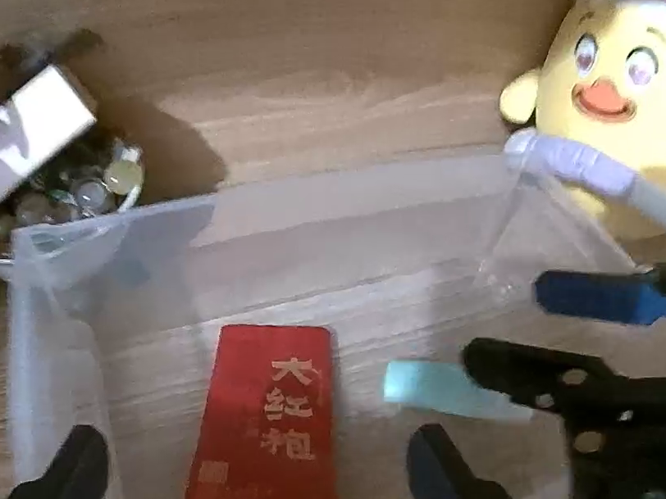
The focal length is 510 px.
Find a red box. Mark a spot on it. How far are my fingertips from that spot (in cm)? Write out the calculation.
Where the fingertips would meet: pixel (258, 435), depth ≈ 13.1 cm
Red box: pixel (261, 488), depth ≈ 17.5 cm
Forward = object depth − fingertip depth = 17.5 − 13.1 = 4.4 cm
Right of the fingertips ≈ 0.1 cm
Down from the fingertips ≈ 3.2 cm
Total distance = √(forward² + right² + down²) = √(4.4² + 0.1² + 3.2²) = 5.4 cm
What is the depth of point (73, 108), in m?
0.205
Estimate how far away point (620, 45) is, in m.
0.224
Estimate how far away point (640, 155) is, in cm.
23.3
